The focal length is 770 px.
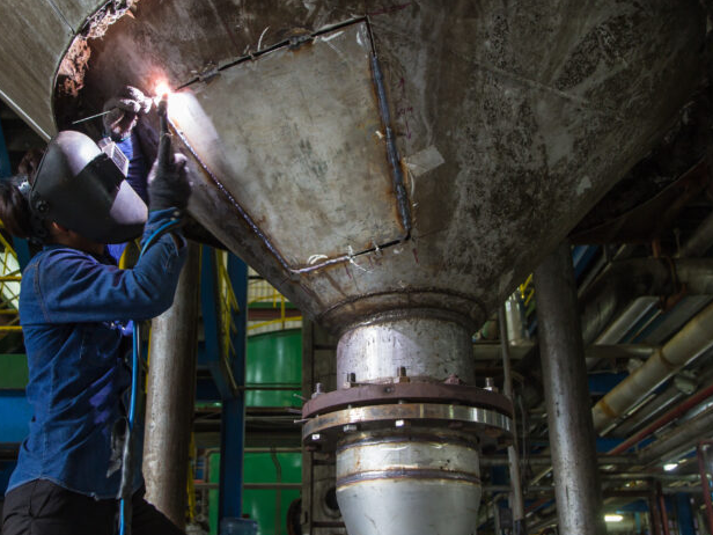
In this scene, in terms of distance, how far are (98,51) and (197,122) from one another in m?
0.35

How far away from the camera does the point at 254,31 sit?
2.05 meters

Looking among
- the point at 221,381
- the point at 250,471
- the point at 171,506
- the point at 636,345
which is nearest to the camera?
the point at 171,506

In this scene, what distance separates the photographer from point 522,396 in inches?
323

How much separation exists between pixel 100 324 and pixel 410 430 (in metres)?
0.91

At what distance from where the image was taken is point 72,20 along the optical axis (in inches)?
81.3

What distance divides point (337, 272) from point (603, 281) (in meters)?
5.28

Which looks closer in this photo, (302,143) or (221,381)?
(302,143)

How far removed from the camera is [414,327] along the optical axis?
2403mm

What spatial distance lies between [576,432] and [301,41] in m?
3.49

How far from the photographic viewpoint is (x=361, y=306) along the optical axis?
242 cm

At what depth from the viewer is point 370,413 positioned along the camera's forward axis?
2212 millimetres

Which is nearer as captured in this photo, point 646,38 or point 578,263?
point 646,38

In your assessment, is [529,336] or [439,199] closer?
[439,199]

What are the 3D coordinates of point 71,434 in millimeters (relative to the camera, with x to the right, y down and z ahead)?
(-692, 406, 1864)

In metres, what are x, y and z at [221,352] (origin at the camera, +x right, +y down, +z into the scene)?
(-1.10, 0.69, 6.27)

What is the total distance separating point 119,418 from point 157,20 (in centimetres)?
107

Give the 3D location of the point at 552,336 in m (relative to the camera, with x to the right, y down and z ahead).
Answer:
(1.25, 0.44, 5.02)

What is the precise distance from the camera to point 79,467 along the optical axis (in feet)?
6.01

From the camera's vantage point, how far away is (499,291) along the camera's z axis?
2.61 m

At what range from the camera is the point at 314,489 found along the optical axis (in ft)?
24.9

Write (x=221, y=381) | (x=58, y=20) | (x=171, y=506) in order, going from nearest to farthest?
(x=58, y=20) < (x=171, y=506) < (x=221, y=381)

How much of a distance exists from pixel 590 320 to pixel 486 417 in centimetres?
565
